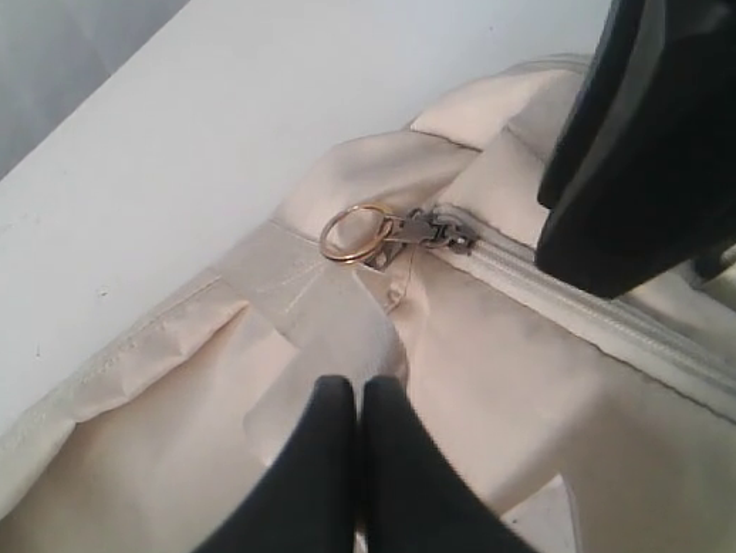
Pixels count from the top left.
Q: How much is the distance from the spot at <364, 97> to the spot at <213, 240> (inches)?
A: 6.3 inches
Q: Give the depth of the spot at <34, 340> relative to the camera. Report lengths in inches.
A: 17.7 inches
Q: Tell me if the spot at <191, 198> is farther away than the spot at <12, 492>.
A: Yes
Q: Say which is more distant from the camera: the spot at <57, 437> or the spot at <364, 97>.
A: The spot at <364, 97>
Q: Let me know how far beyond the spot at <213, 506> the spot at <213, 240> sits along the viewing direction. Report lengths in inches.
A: 5.1 inches
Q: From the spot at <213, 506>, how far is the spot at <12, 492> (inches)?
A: 4.1 inches
